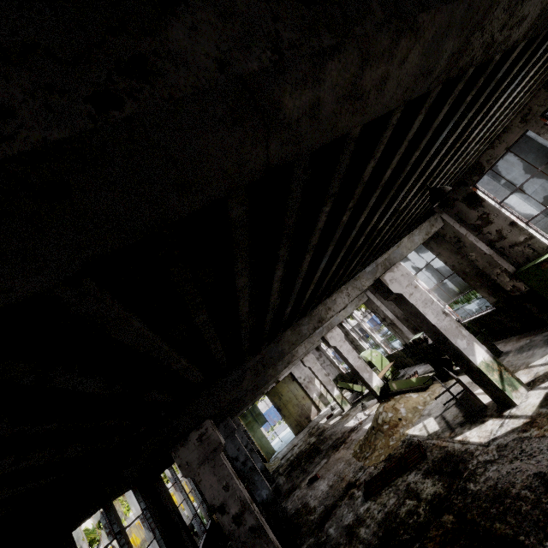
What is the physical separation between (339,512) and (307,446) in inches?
364

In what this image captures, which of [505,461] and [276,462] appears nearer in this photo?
[505,461]

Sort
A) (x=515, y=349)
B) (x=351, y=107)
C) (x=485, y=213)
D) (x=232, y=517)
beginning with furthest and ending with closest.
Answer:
(x=515, y=349) → (x=485, y=213) → (x=232, y=517) → (x=351, y=107)

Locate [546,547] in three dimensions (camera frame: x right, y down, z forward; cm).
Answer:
(339, 340, 341)

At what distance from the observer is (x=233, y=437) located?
10383mm

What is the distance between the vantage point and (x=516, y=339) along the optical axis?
8.48 m

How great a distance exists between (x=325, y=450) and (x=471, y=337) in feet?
31.7

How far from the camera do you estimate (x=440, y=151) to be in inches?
159

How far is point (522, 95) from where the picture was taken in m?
4.93

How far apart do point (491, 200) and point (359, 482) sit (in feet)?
29.0

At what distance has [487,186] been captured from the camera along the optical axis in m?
16.0

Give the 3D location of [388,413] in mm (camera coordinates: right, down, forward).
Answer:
(4042, 4919, 9688)

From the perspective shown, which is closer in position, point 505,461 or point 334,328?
point 505,461

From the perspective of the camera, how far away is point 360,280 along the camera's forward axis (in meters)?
7.08

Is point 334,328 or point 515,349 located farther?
point 334,328

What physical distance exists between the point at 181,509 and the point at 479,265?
42743 millimetres

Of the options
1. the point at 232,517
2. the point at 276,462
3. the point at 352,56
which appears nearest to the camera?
the point at 352,56

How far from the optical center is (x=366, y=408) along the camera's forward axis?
45.3 feet

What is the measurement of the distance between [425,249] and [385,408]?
52.7 feet

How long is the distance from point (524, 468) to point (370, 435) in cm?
613

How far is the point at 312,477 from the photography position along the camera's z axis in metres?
10.8

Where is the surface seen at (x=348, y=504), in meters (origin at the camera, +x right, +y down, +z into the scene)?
(2.05, 6.39, 7.59)

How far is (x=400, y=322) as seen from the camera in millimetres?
13039
